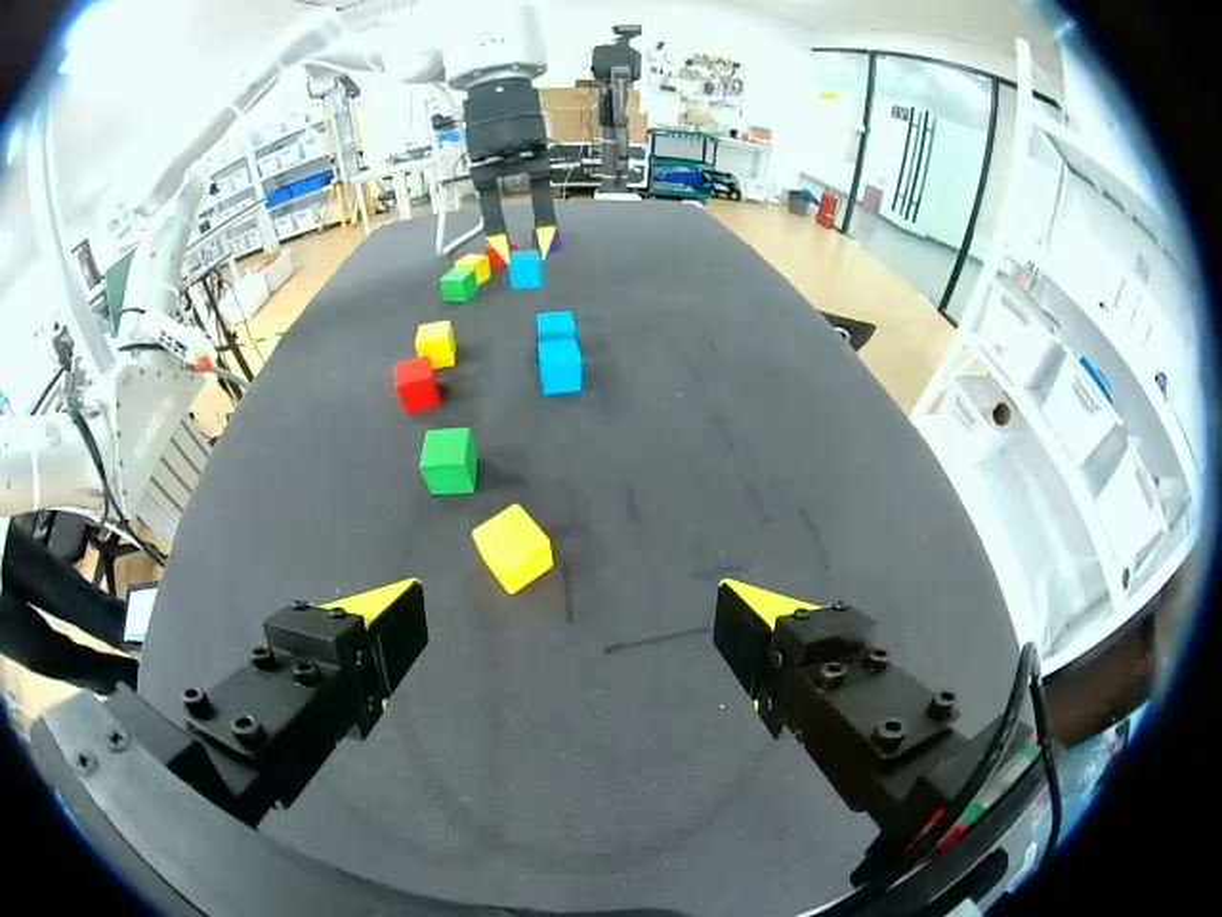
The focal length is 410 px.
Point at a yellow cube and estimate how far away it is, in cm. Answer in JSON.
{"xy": [510, 543], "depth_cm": 19.3}
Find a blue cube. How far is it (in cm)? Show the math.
Pixel: (558, 354)
Edges: (558, 341), (563, 393)
Apparent size = sqrt((563 - 558)**2 + (393 - 341)**2) = 52 px
Physical size ~ 4.0 cm
Distance = focal length * physical size / apparent size = 410 * 4.0 / 52 = 31.5 cm
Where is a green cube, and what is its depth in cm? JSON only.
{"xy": [447, 457], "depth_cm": 23.1}
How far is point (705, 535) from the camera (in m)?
0.23
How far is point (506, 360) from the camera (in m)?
0.34
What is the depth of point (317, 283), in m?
2.39
